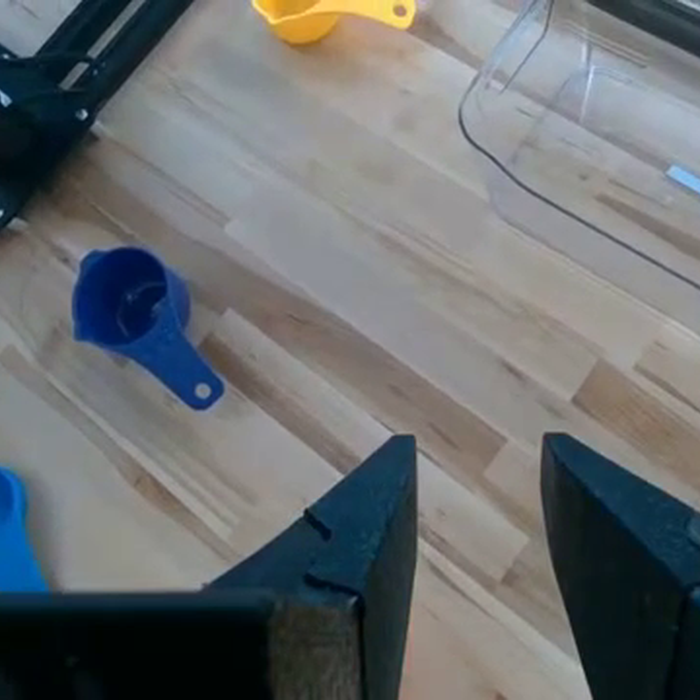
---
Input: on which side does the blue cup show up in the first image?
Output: left
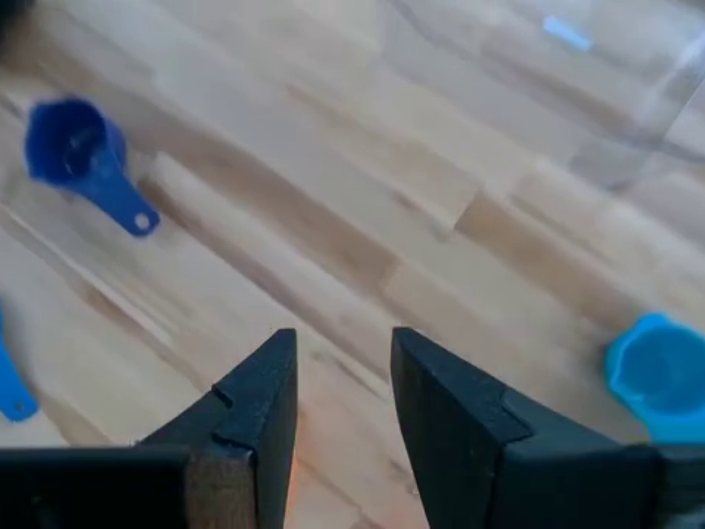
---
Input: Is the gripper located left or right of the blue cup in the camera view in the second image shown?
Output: left
